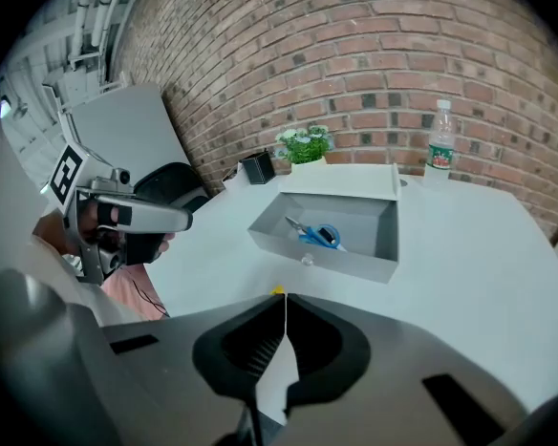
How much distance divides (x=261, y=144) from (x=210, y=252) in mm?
484

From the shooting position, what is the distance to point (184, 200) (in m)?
0.752

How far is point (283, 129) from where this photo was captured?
0.493 metres

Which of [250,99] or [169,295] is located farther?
[250,99]

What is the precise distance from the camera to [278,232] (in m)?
0.308

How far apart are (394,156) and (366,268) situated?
16.69 inches

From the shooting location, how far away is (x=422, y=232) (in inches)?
7.61

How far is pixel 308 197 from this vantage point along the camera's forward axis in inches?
12.10

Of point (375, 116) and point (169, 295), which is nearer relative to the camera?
point (169, 295)

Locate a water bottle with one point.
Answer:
(441, 138)

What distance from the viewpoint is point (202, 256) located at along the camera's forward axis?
1.102 ft

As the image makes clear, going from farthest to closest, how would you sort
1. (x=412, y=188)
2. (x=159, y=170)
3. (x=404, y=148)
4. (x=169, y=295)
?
(x=159, y=170)
(x=404, y=148)
(x=412, y=188)
(x=169, y=295)

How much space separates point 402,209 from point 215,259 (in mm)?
433

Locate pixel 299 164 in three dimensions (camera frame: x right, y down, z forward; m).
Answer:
(0.062, -0.180, 0.424)

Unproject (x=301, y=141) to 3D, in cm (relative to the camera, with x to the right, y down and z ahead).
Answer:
(6.0, -22.6, 36.8)

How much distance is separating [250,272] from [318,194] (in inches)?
7.97

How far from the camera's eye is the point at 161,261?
0.378m

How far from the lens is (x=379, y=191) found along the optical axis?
20.9cm
